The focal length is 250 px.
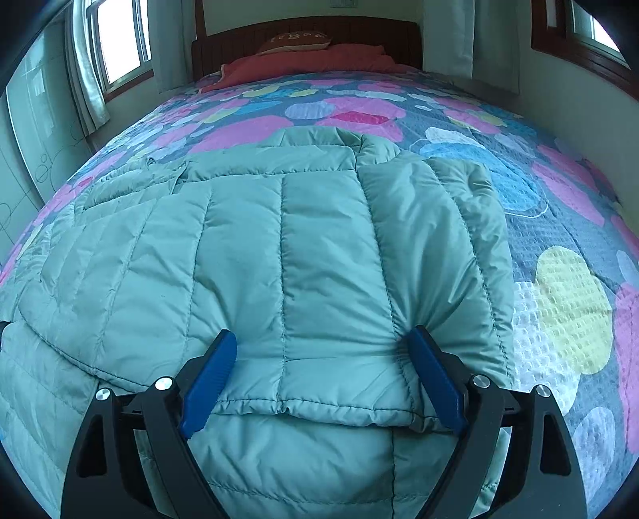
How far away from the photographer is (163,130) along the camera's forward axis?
0.425 metres

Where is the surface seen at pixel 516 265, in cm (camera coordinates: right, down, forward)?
(13.0, -0.2, 12.8)

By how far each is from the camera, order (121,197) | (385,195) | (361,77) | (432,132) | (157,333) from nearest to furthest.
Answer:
(157,333) → (385,195) → (121,197) → (432,132) → (361,77)

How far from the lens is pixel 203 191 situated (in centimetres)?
17.0

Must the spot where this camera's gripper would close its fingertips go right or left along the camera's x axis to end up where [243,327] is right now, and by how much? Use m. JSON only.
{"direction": "left", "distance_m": 0.038}

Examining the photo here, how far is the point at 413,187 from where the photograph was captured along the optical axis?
13.9 centimetres

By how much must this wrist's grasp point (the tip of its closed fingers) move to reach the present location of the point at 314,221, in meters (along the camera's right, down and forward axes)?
(-0.006, -0.063, 0.008)

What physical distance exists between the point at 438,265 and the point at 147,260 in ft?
0.554

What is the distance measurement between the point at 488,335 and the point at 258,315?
0.106 m

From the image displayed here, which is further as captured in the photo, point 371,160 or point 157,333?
point 371,160

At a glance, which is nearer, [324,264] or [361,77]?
[324,264]

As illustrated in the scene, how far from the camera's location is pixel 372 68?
2.669 ft

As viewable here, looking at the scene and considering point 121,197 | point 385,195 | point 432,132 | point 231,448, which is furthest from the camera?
point 432,132

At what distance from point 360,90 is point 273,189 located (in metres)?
0.471

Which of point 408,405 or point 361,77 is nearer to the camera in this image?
point 408,405

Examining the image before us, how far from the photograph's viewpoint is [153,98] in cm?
117.3

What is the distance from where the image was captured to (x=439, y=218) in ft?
0.405

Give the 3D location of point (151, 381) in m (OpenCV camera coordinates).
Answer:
(-0.079, 0.052, 0.084)

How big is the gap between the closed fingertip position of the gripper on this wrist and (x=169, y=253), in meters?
0.108

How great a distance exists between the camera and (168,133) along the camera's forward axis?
39.2 centimetres

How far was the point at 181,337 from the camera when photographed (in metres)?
0.101

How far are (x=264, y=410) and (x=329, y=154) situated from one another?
0.646 feet

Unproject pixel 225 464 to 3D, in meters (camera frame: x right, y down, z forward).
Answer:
(-0.036, 0.071, 0.062)

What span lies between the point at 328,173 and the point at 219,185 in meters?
0.085

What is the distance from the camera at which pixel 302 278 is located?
120 mm

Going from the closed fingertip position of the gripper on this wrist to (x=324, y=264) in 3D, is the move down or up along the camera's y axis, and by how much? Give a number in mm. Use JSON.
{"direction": "up", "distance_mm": 38}

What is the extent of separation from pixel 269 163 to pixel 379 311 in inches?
5.97
